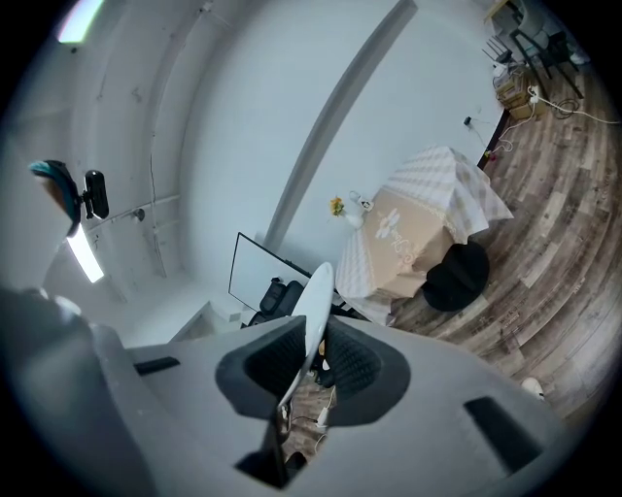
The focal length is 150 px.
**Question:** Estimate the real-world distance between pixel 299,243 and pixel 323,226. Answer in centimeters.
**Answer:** about 31.6 centimeters

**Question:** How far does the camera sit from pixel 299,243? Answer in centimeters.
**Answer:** about 150.4 centimeters

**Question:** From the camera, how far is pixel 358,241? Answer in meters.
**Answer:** about 0.939 meters

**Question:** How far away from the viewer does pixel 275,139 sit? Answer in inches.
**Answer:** about 38.4 inches

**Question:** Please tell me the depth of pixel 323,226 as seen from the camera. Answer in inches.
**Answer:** about 53.4 inches

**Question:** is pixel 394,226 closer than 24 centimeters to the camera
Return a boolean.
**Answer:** false

